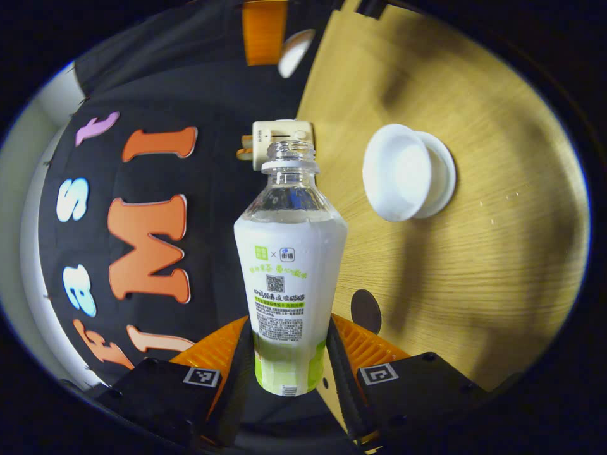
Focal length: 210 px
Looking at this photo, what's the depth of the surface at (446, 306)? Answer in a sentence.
I'd say 13.4 cm.
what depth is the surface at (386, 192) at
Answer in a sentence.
That's 14.6 cm.
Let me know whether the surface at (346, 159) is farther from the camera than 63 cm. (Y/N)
N
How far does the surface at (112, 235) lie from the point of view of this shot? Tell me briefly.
Around 41.3 cm.
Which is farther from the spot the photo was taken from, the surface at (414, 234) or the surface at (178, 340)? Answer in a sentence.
The surface at (178, 340) is the more distant one.
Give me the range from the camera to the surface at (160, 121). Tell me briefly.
About 45.9 cm.
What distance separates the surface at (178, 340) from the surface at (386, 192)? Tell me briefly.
Best guess: 65.7 cm.
